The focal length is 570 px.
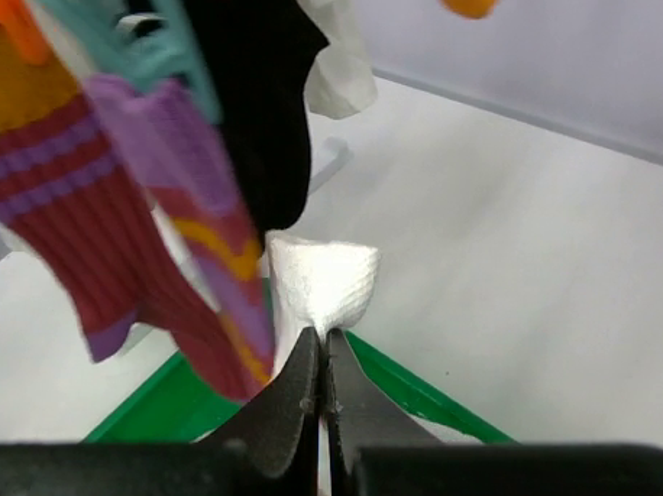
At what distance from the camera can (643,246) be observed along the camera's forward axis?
0.578 meters

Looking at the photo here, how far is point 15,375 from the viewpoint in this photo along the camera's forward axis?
1.927 feet

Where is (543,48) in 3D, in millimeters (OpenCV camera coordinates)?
(253, -238, 681)

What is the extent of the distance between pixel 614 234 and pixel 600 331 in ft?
0.406

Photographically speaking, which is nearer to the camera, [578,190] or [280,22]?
[280,22]

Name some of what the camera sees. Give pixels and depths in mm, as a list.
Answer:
- black sock (259,75): 410 mm
- white sock (324,281): 138 mm

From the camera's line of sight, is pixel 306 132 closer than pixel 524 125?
Yes

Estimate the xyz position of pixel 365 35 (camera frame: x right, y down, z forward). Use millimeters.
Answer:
(51, -315, 848)

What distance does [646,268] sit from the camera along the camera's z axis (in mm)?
561

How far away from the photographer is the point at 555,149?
0.687 m

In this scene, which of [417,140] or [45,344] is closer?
[45,344]

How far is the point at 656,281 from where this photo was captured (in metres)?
0.550

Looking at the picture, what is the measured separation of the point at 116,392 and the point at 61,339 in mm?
105

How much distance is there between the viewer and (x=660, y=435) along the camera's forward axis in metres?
0.457

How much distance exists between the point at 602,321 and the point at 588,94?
300 millimetres

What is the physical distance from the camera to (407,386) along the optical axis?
18.08 inches

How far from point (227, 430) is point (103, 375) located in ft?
1.789

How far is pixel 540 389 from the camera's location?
1.630 ft
